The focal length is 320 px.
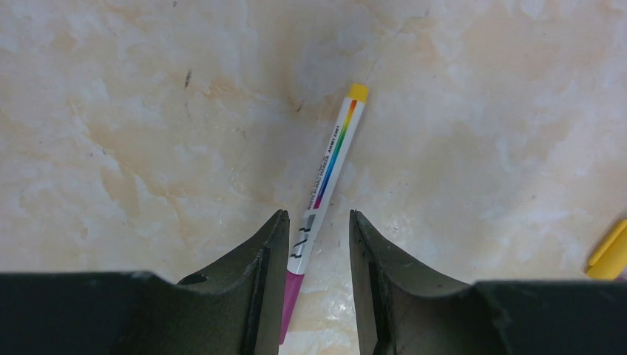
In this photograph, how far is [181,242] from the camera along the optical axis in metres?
0.168

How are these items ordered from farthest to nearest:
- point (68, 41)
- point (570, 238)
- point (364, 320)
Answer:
point (570, 238) > point (68, 41) > point (364, 320)

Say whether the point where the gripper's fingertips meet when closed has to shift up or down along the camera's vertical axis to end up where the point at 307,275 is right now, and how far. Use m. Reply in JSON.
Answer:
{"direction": "down", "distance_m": 0.034}

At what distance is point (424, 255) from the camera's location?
17.7 centimetres

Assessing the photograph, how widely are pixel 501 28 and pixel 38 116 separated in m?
0.234

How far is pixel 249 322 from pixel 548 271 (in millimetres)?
190

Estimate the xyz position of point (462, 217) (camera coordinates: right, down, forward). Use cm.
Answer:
(7.9, 2.2, 17.5)

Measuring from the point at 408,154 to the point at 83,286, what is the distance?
0.154 meters

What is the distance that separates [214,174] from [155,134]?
3.5cm

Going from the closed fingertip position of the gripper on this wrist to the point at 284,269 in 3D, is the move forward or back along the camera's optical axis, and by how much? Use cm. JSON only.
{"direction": "back", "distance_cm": 2.8}

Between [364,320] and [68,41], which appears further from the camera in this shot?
[68,41]

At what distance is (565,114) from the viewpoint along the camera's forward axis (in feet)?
0.555

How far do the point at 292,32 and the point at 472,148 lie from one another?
0.362 ft

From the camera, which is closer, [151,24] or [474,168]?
[151,24]

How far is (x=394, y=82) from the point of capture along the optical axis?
161mm

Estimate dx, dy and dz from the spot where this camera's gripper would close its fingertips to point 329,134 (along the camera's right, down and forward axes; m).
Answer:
(0.005, -0.041, 0.014)

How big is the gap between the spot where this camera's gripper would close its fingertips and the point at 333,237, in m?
0.028

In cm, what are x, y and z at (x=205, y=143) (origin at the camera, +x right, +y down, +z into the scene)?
(-5.7, -1.7, 16.1)

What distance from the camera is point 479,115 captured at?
0.546ft

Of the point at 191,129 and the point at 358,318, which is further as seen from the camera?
the point at 191,129

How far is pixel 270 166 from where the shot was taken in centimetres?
16.4

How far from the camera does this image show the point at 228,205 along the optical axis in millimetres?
166

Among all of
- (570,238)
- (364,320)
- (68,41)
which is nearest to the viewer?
(364,320)

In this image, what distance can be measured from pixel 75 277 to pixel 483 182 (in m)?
0.181

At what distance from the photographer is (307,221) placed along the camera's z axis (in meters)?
0.161

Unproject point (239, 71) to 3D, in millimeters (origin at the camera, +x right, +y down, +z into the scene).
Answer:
(-39, -52, 156)

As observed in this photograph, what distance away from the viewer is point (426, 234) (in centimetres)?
17.5
